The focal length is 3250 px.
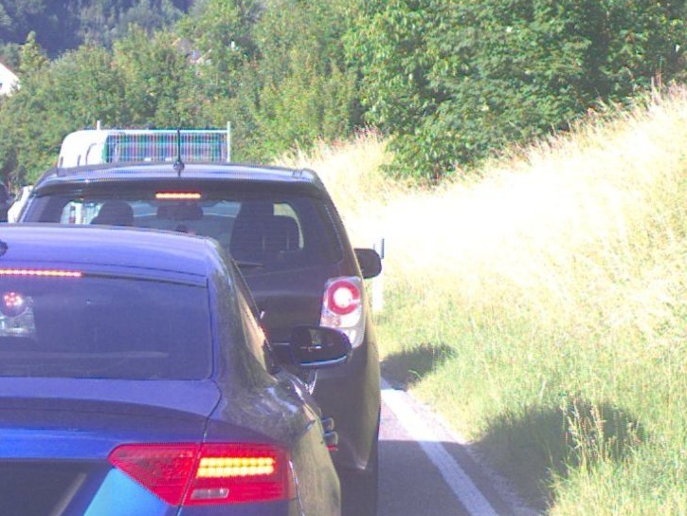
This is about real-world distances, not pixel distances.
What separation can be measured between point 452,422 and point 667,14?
3849cm

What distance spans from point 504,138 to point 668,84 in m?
3.18

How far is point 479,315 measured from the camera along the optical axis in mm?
31046

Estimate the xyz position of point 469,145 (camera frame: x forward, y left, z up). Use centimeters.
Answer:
(6587, -256, 226)

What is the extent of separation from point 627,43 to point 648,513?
150 feet

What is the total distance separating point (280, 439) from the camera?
764cm

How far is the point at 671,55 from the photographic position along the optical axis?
6501 centimetres

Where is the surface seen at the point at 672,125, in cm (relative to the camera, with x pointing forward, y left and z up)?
(5055, -513, 205)

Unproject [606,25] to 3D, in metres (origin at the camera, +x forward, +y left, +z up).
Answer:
(58.22, -4.73, 4.15)

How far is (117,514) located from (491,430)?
12539mm

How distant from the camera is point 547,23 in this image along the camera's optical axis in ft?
189

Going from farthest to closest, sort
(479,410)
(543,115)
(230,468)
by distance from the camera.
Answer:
(543,115), (479,410), (230,468)

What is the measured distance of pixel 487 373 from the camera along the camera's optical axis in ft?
77.8

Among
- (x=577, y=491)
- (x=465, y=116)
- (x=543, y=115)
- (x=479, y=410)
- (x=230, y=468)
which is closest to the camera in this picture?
(x=230, y=468)

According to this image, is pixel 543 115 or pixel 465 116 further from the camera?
pixel 465 116

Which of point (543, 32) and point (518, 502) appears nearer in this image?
point (518, 502)

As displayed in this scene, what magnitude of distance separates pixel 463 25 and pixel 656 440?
43.1 meters

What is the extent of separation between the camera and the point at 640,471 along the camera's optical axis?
15.2 meters

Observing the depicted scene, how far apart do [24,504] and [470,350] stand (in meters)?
19.6

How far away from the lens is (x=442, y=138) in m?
66.0

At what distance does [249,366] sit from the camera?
7.97m

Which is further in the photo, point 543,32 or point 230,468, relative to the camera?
point 543,32

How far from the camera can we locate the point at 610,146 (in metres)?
51.2
